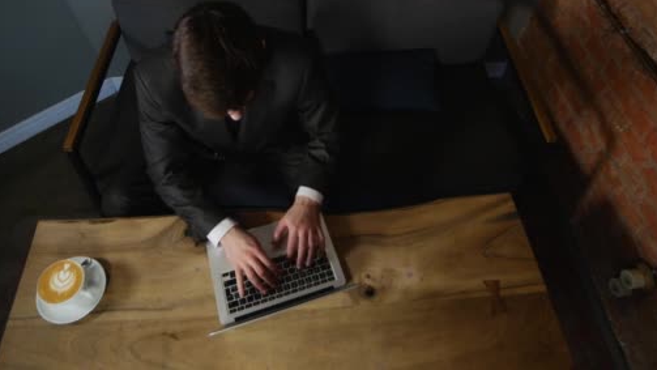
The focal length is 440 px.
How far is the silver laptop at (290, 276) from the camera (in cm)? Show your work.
Endpoints: (209, 333), (347, 283)
True size ≈ 36.5 cm
Apparent size = √((347 − 209)² + (333 − 283)²) = 147 px
Distance from the camera = focal length × true size ÷ apparent size = 440 × 36.5 ÷ 147 = 109.3 cm
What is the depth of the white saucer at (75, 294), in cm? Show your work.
Endpoints: (36, 286), (106, 286)
True size ≈ 16.6 cm
Apparent size = 106 − 36 = 70 px
Distance from the camera = focal length × true size ÷ apparent size = 440 × 16.6 ÷ 70 = 104.3 cm
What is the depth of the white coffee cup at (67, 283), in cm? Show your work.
Endpoints: (38, 280), (85, 280)
True size ≈ 11.1 cm
Apparent size = 85 − 38 = 47 px
Distance from the camera = focal length × true size ÷ apparent size = 440 × 11.1 ÷ 47 = 103.9 cm
